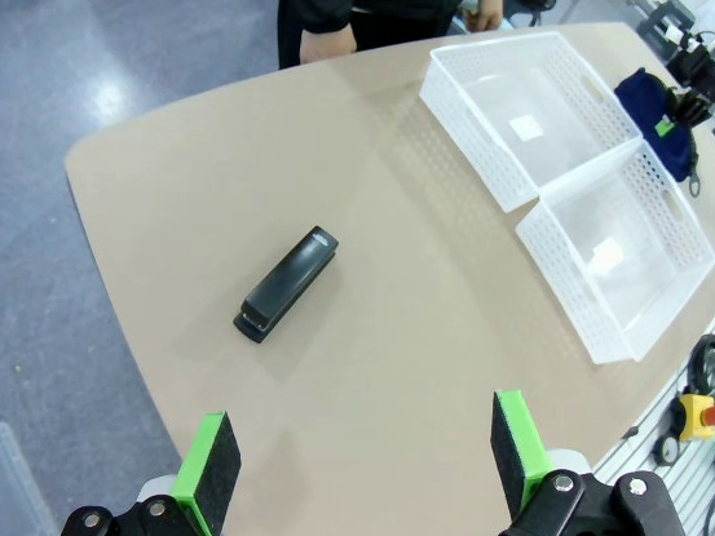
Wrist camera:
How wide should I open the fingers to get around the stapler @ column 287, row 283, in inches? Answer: approx. 1.4in
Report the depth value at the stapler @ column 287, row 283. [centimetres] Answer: approx. 39.4cm
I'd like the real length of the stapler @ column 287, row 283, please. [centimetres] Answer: approx. 11.9cm
